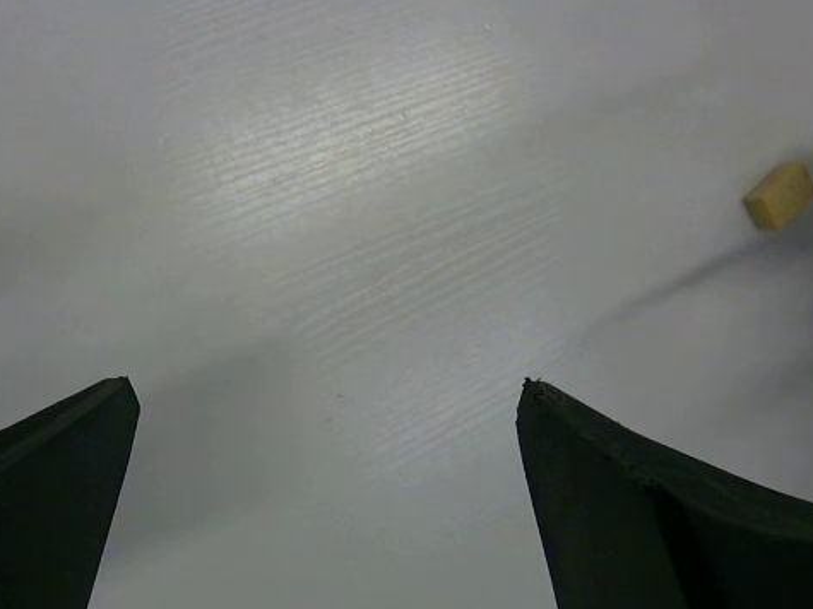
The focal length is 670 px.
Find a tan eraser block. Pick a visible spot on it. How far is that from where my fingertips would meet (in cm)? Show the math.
Where the fingertips would meet: pixel (320, 395), depth ≈ 14.9 cm
Tan eraser block: pixel (779, 199), depth ≈ 34.6 cm
Ahead = object depth − fingertip depth = 34.6 − 14.9 = 19.7 cm
Right of the fingertips ≈ 23.0 cm
Down from the fingertips ≈ -7.7 cm
Distance = √(ahead² + right² + down²) = √(19.7² + 23.0² + (-7.7)²) = 31.2 cm
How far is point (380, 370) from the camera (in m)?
0.30
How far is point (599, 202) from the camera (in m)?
0.33
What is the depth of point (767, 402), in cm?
37.5
